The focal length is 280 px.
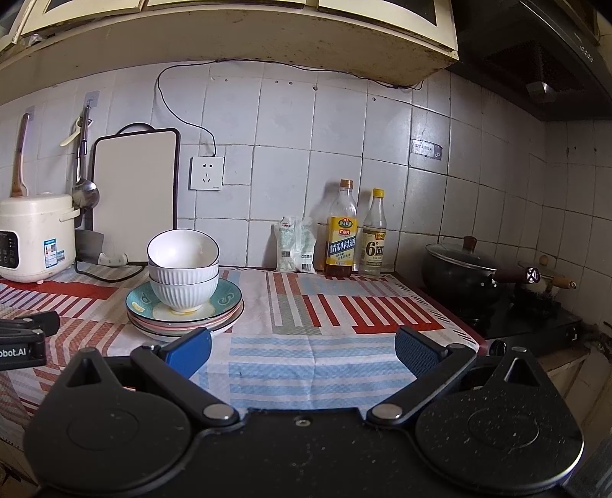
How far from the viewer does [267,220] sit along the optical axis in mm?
773

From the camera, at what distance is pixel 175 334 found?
368 mm

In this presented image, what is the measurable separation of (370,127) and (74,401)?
2.778 ft

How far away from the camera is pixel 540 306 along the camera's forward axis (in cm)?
72.7

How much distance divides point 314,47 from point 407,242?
622 mm

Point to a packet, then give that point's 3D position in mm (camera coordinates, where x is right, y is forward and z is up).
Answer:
(296, 249), at (-14, 762, 43)

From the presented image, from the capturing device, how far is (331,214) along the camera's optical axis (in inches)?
30.37

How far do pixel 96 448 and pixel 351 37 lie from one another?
69.9 cm

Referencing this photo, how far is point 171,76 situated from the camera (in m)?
0.606

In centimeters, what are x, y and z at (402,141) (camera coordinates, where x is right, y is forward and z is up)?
(30.0, 76.1, 36.8)

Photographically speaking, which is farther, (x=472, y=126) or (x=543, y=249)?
(x=543, y=249)

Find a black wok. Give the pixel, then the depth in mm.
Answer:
(463, 272), 625 mm

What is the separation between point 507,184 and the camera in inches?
33.63

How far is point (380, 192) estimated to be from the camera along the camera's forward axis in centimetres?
75.0

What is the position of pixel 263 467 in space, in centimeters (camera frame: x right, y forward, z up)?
(-0.7, 4.2, -3.6)

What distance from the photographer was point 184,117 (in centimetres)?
65.3

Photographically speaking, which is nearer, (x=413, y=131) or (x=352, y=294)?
(x=352, y=294)

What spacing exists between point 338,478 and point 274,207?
29.74 inches

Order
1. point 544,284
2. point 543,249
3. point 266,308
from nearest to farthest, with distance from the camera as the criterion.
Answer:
point 266,308 → point 544,284 → point 543,249
